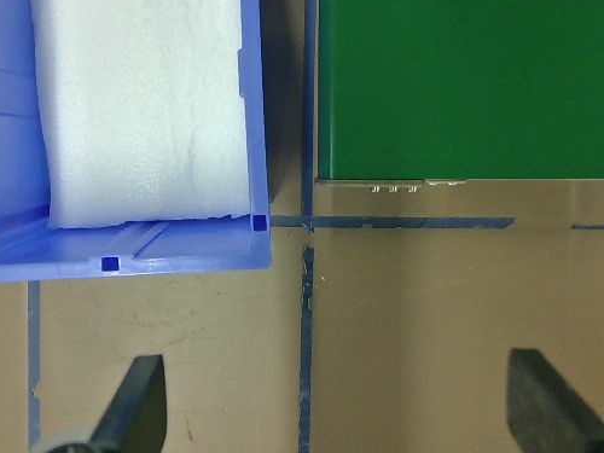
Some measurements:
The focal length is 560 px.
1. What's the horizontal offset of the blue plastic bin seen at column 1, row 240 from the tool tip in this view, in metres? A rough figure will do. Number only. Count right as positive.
-0.22
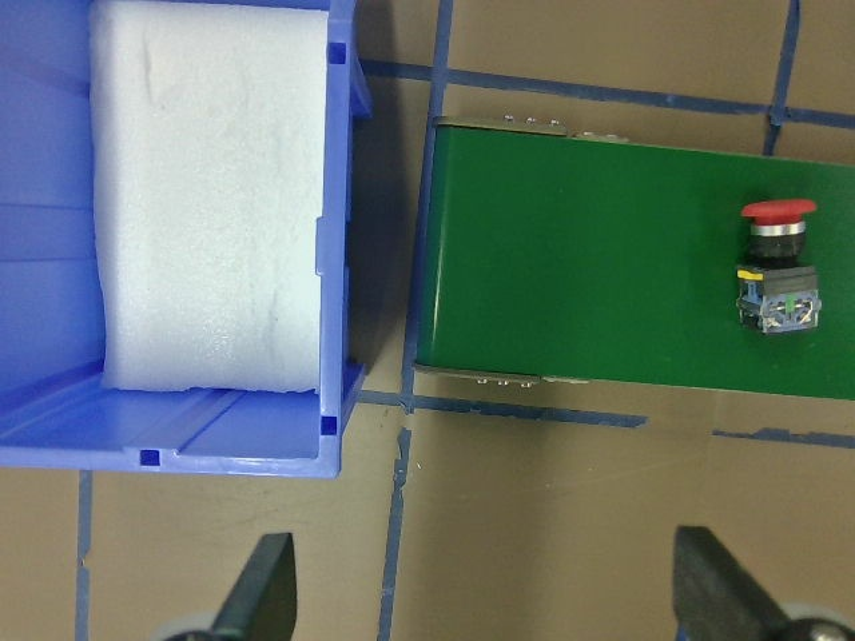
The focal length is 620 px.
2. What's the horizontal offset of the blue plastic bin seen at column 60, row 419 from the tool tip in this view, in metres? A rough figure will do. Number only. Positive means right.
-0.24
